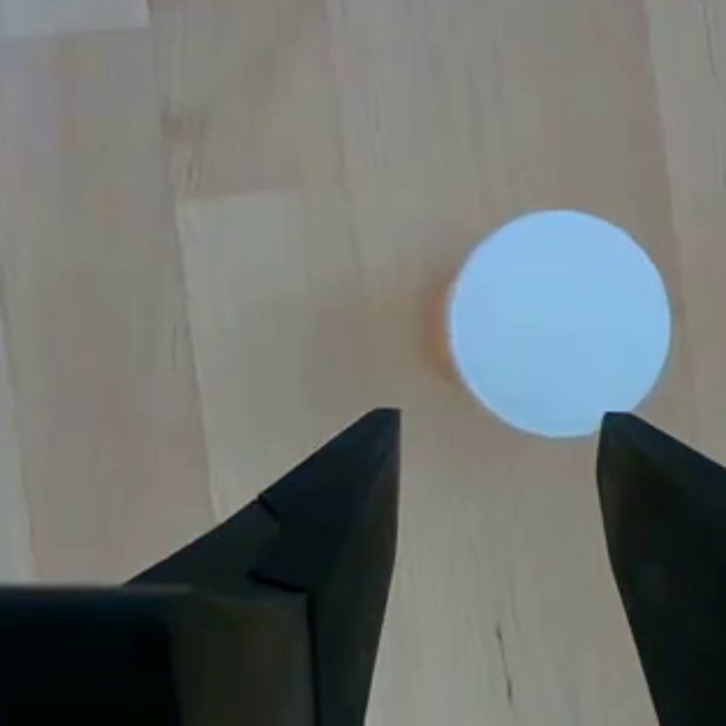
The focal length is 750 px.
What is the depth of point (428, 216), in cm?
21.1
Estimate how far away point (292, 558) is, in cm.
6.3
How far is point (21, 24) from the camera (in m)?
0.20
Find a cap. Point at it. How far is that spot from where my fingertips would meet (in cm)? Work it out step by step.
Where the fingertips would meet: pixel (503, 447), depth ≈ 11.0 cm
Cap: pixel (560, 327), depth ≈ 14.5 cm
Forward = object depth - fingertip depth = 14.5 - 11.0 = 3.5 cm
Right of the fingertips ≈ 1.4 cm
Down from the fingertips ≈ -1.7 cm
Straight-line distance = sqrt(forward^2 + right^2 + down^2) = sqrt(3.5^2 + 1.4^2 + (-1.7)^2) = 4.1 cm
